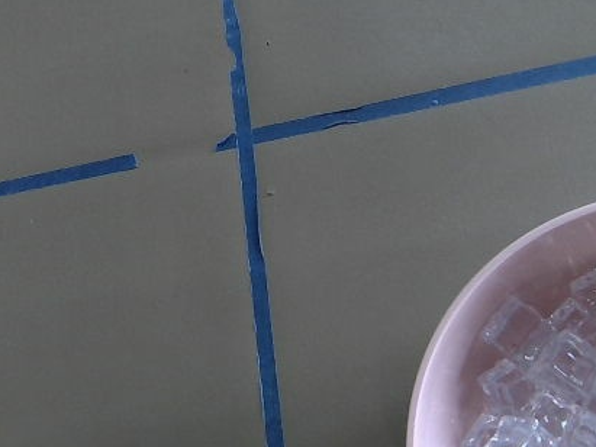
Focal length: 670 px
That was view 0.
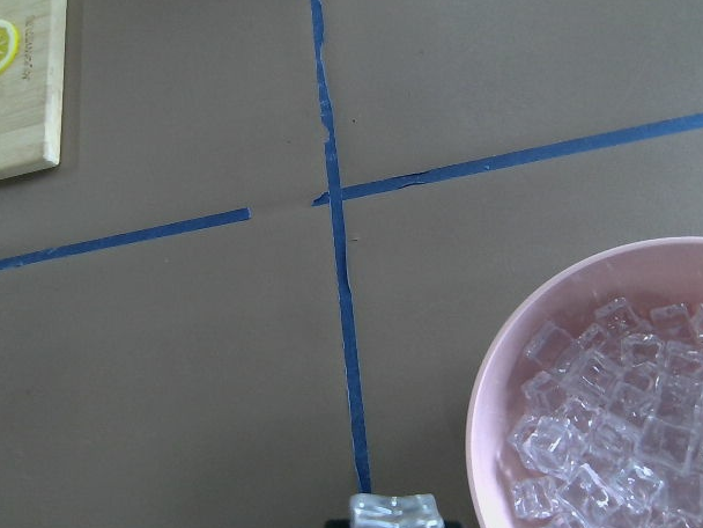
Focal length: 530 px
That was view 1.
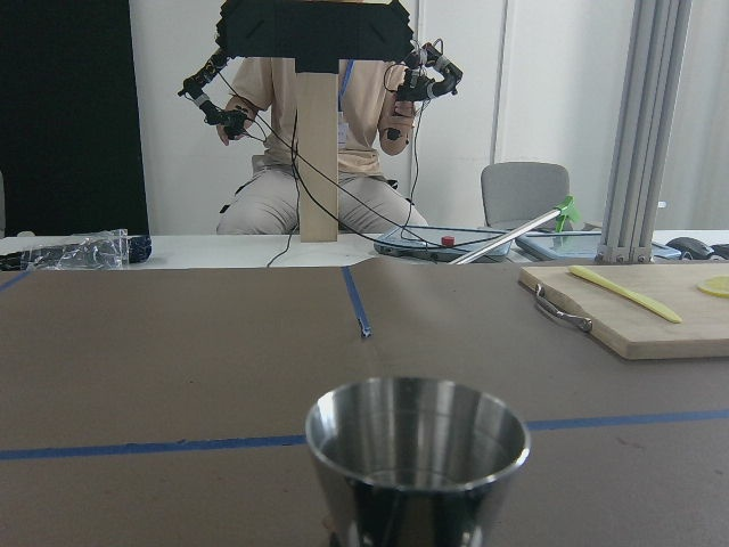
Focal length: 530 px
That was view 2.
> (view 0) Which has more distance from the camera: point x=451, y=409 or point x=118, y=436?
point x=118, y=436
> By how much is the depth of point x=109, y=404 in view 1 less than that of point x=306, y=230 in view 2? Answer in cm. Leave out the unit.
88
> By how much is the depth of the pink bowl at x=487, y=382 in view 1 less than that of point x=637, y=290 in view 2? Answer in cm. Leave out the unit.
31
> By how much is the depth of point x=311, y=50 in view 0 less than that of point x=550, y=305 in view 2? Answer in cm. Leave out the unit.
14
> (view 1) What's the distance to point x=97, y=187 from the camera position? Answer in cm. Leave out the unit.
48
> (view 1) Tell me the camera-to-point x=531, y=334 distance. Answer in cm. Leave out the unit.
30
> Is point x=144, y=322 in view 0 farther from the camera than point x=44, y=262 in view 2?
no
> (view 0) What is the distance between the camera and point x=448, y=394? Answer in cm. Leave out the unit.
30
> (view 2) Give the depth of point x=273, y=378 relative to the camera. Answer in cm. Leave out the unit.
41
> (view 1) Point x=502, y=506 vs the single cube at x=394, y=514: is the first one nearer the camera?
no
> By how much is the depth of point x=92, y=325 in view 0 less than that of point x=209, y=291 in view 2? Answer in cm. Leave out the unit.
20
